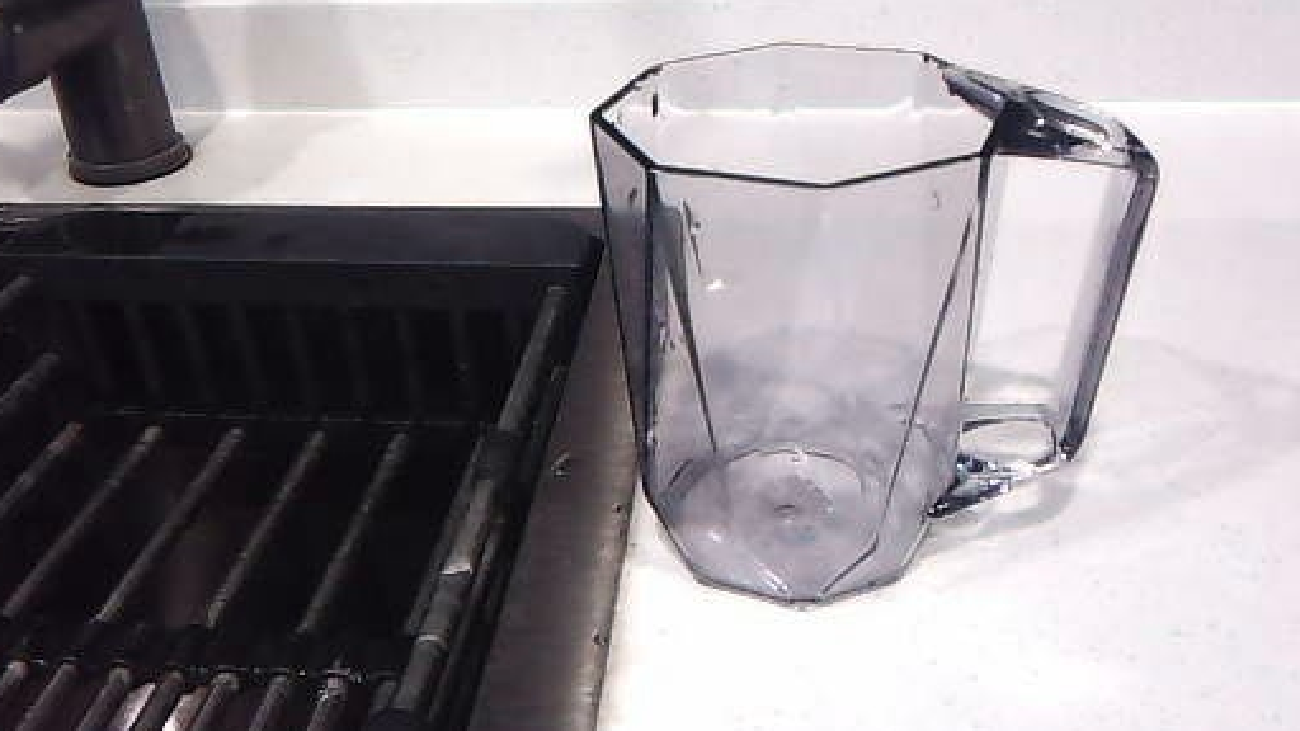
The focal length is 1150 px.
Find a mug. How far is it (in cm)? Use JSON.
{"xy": [818, 326], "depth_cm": 21.2}
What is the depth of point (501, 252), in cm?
39.4
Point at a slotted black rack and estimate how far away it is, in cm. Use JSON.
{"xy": [184, 564], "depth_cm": 37.5}
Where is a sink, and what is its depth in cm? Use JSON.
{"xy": [564, 590], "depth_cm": 25.0}
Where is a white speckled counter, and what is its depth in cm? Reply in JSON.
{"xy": [1072, 717], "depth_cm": 22.3}
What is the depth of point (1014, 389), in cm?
31.9
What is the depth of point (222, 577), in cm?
37.0
